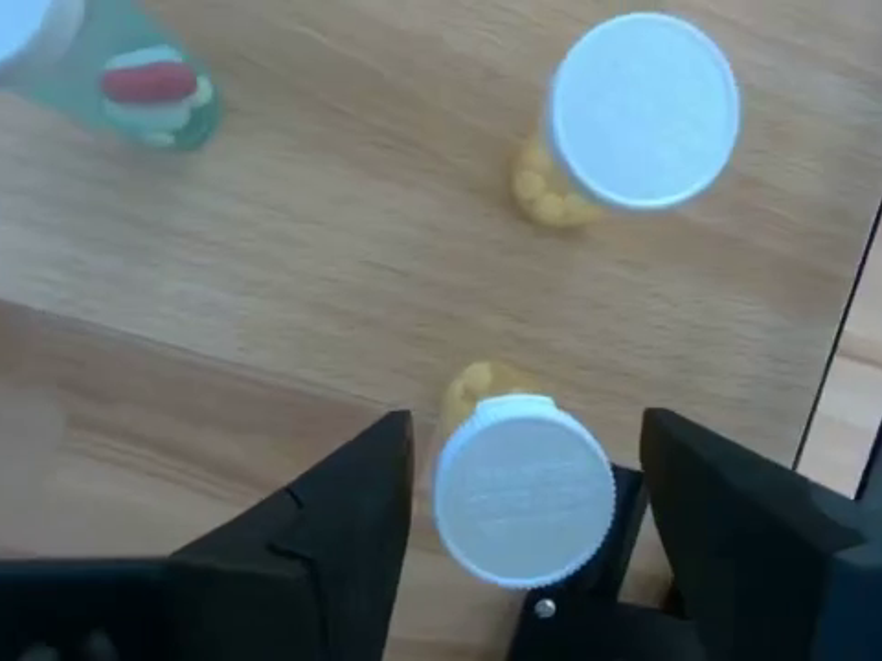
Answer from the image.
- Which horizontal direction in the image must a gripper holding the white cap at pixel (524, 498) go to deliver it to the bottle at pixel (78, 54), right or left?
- left
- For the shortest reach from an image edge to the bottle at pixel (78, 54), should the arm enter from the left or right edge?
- left
